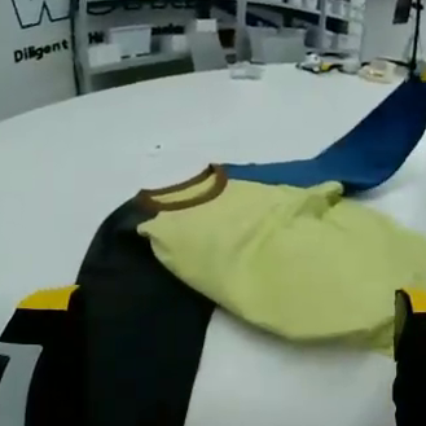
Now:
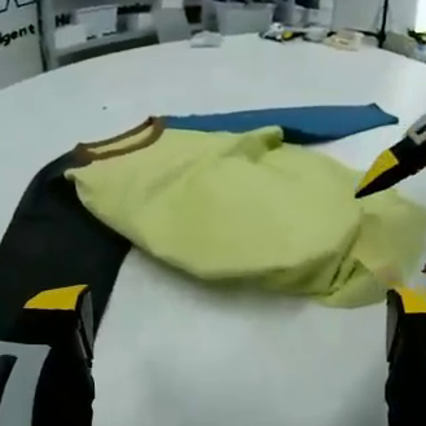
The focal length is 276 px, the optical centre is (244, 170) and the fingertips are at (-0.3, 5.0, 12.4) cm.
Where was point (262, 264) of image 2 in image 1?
[345, 328]
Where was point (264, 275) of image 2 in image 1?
[344, 335]
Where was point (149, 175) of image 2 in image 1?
[229, 238]
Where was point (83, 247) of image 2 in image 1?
[164, 307]
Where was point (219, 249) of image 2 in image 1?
[305, 314]
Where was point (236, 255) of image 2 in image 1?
[321, 320]
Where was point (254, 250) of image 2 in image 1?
[335, 315]
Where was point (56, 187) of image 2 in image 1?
[126, 239]
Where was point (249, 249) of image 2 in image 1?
[330, 313]
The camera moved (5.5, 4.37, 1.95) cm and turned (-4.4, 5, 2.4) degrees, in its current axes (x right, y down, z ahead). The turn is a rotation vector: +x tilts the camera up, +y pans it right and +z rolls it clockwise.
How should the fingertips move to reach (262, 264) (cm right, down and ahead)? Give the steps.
Match in image 1: (345, 328)
Lens distortion: too large to triangulate
Depth ≈ 17.8 cm
Right of the camera ≈ 1.2 cm
Down from the camera ≈ 6.3 cm
Offset = (right, down, depth) - fingertips = (1.2, 6.3, 17.8) - (-0.3, 5.0, 12.4) = (1.5, 1.3, 5.4) cm
Would the fingertips close on that exact spot? no
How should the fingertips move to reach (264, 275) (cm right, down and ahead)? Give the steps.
Match in image 1: (344, 335)
Lens distortion: too large to triangulate
Depth ≈ 17.5 cm
Right of the camera ≈ 1.3 cm
Down from the camera ≈ 7.0 cm
Offset = (right, down, depth) - fingertips = (1.3, 7.0, 17.5) - (-0.3, 5.0, 12.4) = (1.6, 2.0, 5.1) cm
Would the fingertips close on that exact spot? no
